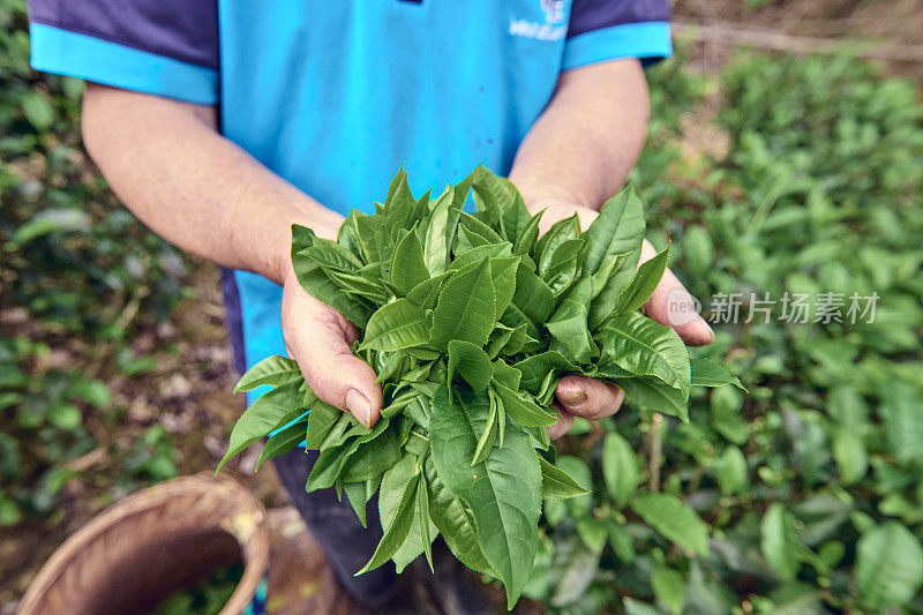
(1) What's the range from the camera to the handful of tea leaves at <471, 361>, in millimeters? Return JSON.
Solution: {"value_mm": 243}
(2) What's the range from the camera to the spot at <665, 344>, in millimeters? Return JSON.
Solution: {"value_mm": 251}
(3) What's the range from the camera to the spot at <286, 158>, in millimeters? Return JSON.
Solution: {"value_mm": 352}
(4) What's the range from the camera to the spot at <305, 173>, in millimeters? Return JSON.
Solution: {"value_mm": 353}
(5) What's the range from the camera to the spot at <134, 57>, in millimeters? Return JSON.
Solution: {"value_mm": 308}
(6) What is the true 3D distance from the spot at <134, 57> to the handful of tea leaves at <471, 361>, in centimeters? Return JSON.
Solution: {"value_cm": 24.1}
